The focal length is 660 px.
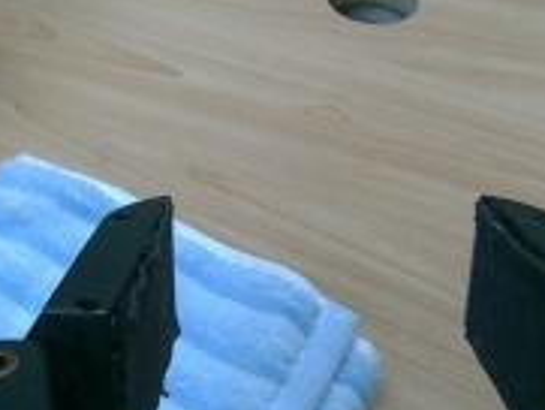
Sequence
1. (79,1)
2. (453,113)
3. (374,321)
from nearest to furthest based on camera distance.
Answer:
(374,321)
(453,113)
(79,1)

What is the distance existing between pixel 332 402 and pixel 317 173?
106mm

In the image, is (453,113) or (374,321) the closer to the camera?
(374,321)

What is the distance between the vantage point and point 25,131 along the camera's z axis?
280 millimetres

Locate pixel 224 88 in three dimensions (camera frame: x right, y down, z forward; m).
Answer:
(-0.022, -0.053, 0.302)

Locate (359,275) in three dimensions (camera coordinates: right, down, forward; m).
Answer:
(0.031, 0.025, 0.234)

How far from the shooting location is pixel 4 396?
0.206 ft

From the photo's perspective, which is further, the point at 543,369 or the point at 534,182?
the point at 534,182

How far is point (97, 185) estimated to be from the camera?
22.9 centimetres

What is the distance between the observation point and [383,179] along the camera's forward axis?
0.871 ft

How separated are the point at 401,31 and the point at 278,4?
67 mm

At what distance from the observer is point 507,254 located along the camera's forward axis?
3.49 inches

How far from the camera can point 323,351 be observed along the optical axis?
19.0cm

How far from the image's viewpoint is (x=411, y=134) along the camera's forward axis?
284mm

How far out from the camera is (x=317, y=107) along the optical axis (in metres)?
0.295

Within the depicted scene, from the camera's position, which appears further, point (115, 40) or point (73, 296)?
point (115, 40)

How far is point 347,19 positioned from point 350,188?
0.120 metres

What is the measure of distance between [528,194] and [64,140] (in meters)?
0.193

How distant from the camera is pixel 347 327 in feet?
0.646

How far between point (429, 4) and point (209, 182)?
0.565 feet

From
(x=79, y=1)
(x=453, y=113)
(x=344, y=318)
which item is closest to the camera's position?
(x=344, y=318)

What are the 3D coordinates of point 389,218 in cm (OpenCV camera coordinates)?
(4.5, 0.5, 25.2)

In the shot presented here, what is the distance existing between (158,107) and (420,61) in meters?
0.128
